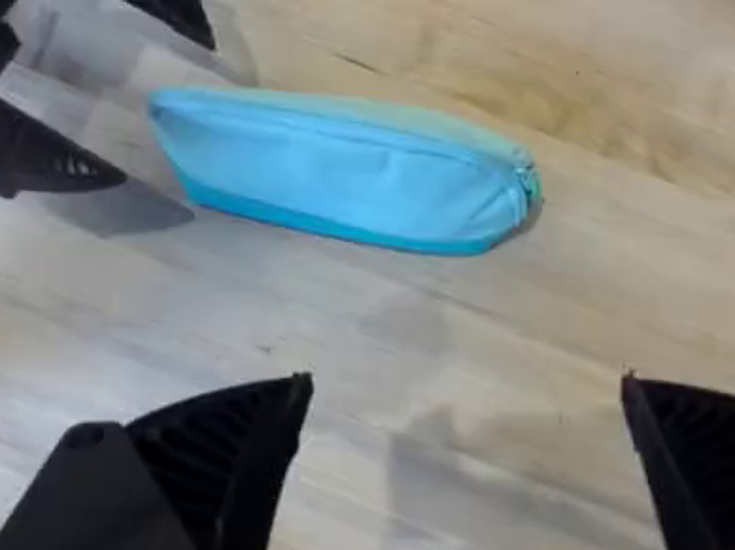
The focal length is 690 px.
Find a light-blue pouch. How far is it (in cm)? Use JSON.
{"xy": [386, 176], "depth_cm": 40.9}
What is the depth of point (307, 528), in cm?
45.6
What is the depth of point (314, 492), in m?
0.459
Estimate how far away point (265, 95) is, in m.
0.406
